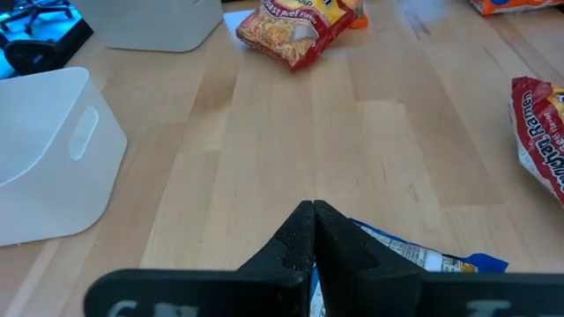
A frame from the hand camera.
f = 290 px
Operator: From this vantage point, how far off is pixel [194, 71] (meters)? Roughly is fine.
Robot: About 0.39 m
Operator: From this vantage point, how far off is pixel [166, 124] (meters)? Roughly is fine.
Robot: About 0.33 m
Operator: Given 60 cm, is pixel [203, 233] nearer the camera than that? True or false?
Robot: True
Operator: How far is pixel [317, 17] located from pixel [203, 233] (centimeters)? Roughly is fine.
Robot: About 28 cm
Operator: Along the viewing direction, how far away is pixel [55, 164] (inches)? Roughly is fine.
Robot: About 8 in
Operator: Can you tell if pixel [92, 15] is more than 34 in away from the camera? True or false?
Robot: False
